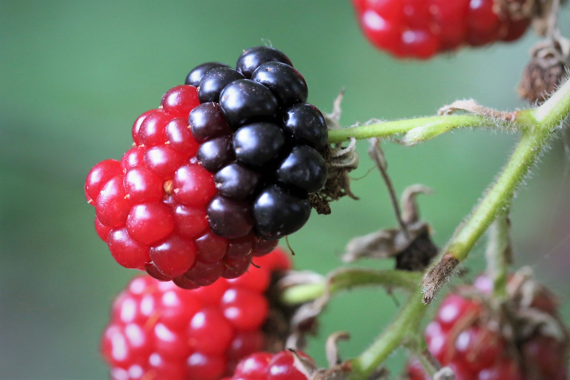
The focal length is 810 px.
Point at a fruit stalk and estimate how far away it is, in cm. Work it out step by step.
Position in the image: (350, 282)
Edges: (281, 294), (419, 273)
Size in the image = √((419 - 281)² + (294 - 273)²) = 140 px
Real size ≈ 1.3 cm
Distance = focal length × real size / size in the image = 810 × 1.3 / 140 = 7.5 cm
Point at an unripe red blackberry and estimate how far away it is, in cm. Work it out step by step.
Position in the image: (213, 172)
Edges: (117, 260), (305, 84)
Size in the image = √((305 - 117)² + (260 - 84)²) = 258 px
Real size ≈ 1.8 cm
Distance = focal length × real size / size in the image = 810 × 1.8 / 258 = 5.7 cm
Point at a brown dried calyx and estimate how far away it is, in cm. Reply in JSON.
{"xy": [336, 165], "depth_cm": 6.1}
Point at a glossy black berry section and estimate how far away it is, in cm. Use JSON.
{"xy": [247, 103], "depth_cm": 5.6}
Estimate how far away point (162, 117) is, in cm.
5.9
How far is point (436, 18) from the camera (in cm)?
8.9
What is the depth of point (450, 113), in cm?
6.1
